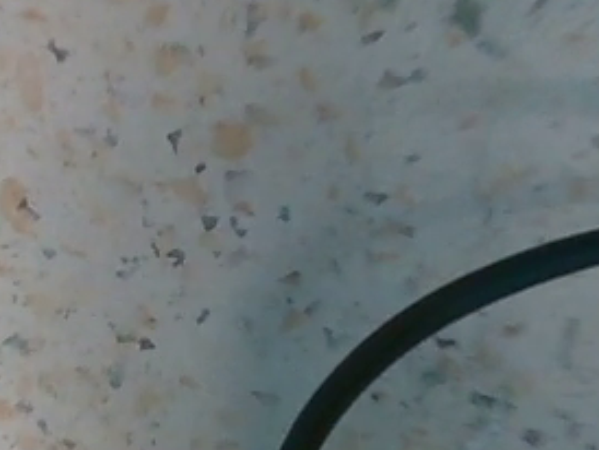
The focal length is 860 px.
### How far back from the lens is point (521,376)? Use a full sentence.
From where the picture was taken, point (521,376) is about 9.7 cm away.

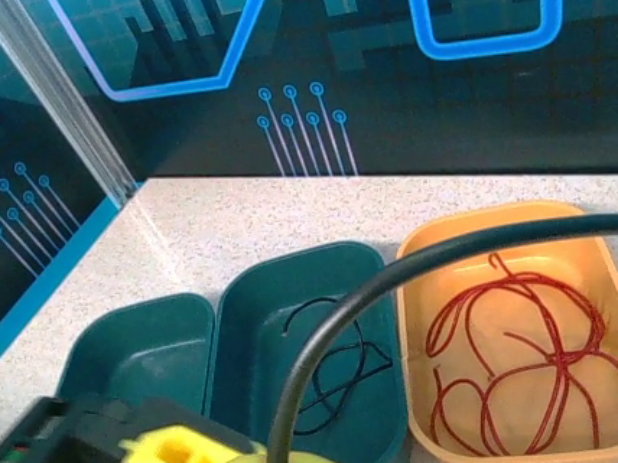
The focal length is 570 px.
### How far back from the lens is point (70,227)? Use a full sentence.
From where the picture was taken, point (70,227) is about 87.9 cm away.

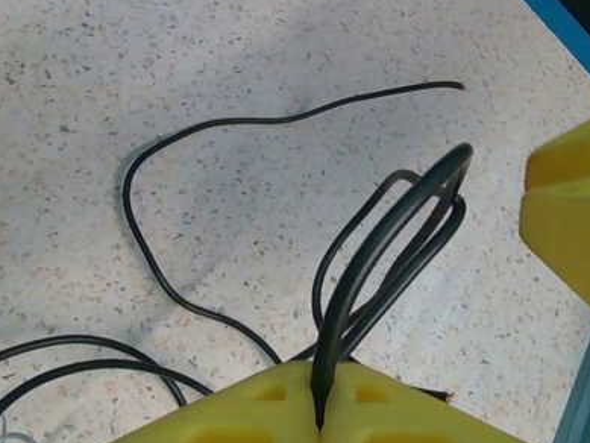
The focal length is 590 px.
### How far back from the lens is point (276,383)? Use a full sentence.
From where the picture was taken, point (276,383) is about 8.4 cm away.

